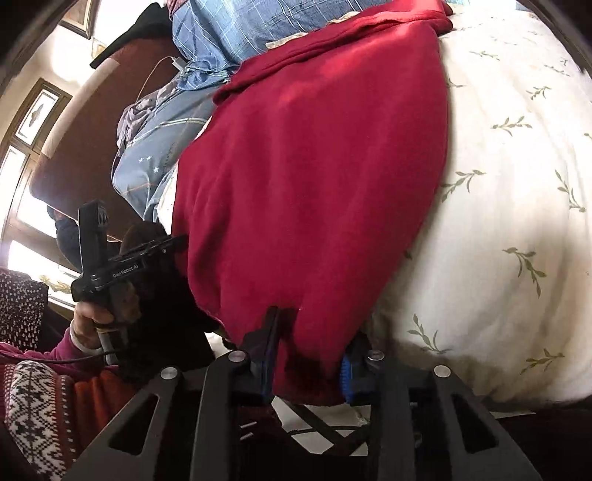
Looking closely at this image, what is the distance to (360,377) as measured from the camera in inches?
2.98

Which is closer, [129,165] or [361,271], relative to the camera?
[361,271]

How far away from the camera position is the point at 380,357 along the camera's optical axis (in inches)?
3.32

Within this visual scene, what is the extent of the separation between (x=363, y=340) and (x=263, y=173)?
13.1 centimetres

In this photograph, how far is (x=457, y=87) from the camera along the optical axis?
0.299 feet

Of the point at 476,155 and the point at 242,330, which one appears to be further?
the point at 242,330

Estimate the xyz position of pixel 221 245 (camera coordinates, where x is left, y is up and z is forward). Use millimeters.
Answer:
(62, 5, 175)

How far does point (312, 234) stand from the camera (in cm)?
13.0

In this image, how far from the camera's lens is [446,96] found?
10.4 cm

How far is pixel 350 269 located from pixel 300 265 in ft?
0.110

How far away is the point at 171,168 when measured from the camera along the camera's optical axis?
1.453ft

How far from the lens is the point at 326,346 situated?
10.3 centimetres

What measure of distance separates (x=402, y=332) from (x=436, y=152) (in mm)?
99

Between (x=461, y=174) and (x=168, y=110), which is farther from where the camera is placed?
(x=168, y=110)

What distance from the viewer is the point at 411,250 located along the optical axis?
107mm

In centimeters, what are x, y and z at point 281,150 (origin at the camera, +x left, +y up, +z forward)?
(1.2, 7.2, 14.9)

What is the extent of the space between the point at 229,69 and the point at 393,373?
0.728 metres
